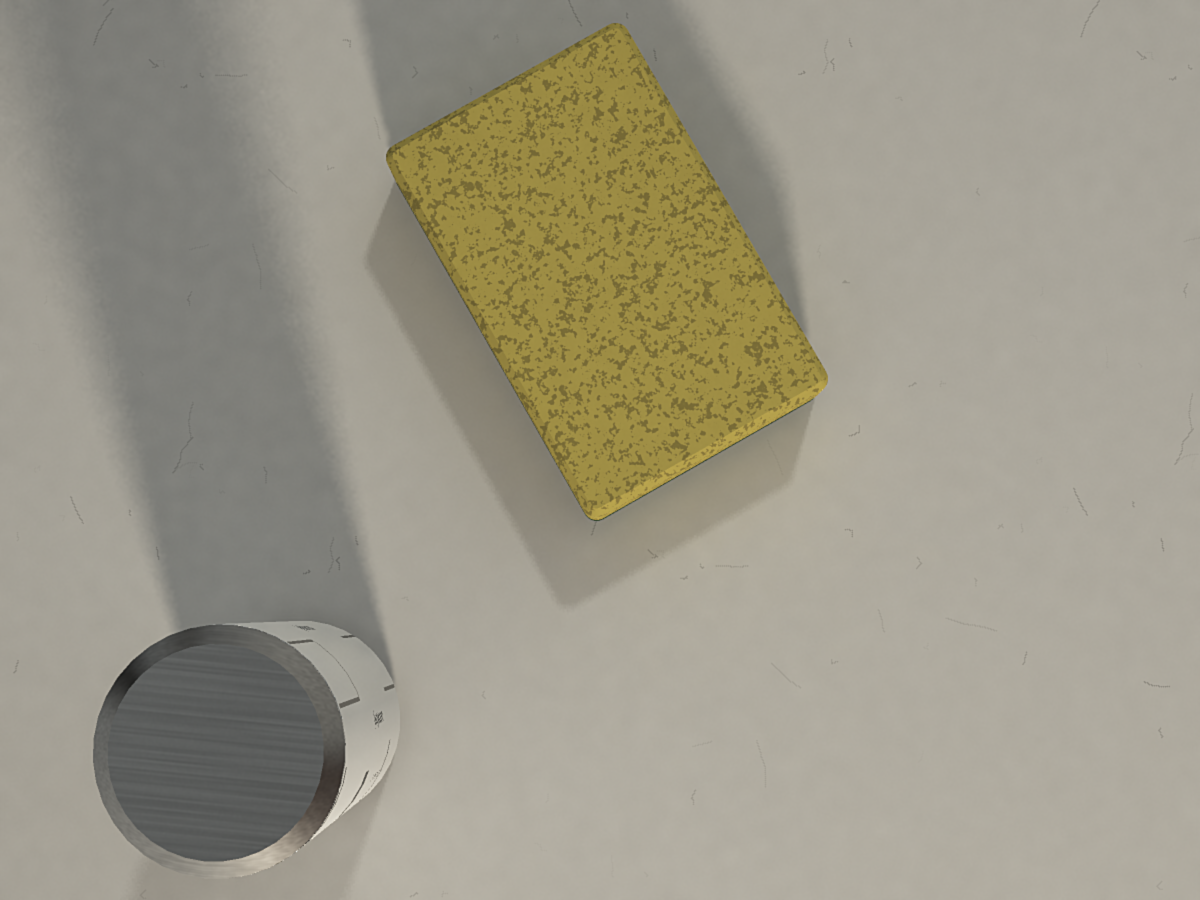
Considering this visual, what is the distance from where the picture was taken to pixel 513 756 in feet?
1.909

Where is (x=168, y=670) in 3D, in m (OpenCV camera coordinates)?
(-0.090, 0.046, 0.450)

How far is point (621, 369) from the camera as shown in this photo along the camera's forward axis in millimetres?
559

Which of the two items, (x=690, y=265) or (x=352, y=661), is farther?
(x=690, y=265)

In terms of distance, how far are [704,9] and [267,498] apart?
0.180 meters

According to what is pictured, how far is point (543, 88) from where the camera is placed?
564mm

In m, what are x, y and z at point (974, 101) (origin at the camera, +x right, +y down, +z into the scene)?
(0.103, -0.096, 0.595)

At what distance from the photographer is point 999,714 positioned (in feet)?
1.912

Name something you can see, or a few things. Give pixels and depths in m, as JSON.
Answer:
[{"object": "sponge", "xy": [606, 271], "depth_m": 0.561}]

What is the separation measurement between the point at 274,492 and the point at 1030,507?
206 mm

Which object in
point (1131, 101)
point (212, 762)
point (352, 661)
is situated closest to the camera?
point (212, 762)

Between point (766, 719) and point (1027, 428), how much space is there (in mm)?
106

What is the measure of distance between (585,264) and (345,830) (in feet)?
0.541

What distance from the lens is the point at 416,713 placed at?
0.583 meters

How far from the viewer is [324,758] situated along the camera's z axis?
449mm

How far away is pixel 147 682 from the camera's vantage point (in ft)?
1.476

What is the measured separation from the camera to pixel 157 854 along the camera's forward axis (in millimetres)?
449

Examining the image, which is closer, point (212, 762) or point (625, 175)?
point (212, 762)
